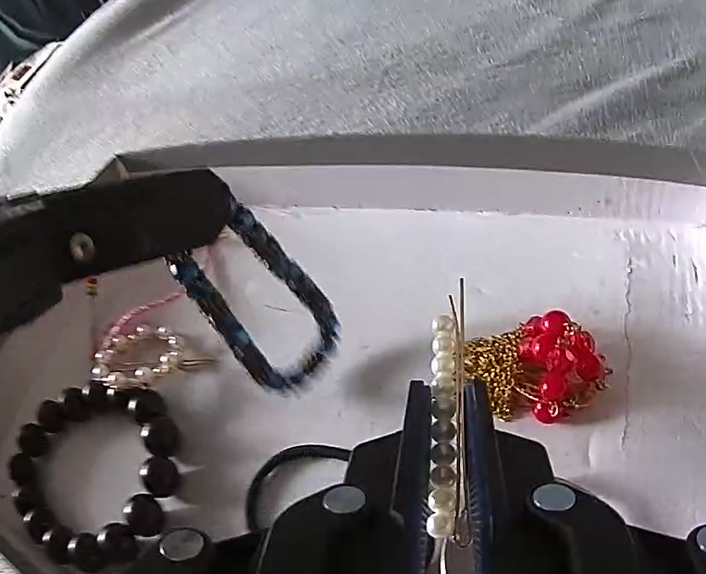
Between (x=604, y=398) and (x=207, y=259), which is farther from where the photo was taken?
(x=207, y=259)

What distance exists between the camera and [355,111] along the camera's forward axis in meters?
0.286

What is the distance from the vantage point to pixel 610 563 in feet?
0.192

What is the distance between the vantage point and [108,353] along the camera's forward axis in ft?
0.654

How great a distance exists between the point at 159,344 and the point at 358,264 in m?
0.088

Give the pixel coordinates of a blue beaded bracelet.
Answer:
[270, 303]

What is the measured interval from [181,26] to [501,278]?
473 millimetres

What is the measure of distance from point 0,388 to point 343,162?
191 millimetres

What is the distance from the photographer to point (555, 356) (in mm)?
136

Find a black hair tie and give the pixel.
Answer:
(287, 481)

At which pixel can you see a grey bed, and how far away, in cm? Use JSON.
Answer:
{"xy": [704, 57], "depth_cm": 23.8}

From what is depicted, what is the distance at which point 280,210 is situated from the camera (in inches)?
9.41

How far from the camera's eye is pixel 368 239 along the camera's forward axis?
21.1 centimetres

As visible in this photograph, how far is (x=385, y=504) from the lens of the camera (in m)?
0.081

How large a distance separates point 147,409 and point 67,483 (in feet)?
0.176

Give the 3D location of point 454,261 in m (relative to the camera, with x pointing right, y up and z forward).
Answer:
(0.037, 0.009, 0.191)

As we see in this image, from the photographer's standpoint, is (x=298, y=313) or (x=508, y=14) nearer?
(x=298, y=313)

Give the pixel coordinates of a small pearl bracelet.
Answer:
[139, 349]

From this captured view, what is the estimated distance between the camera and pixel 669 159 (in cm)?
15.1

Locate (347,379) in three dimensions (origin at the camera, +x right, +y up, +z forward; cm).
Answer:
(-0.2, -3.1, 17.4)

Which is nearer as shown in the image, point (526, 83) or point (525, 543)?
point (525, 543)
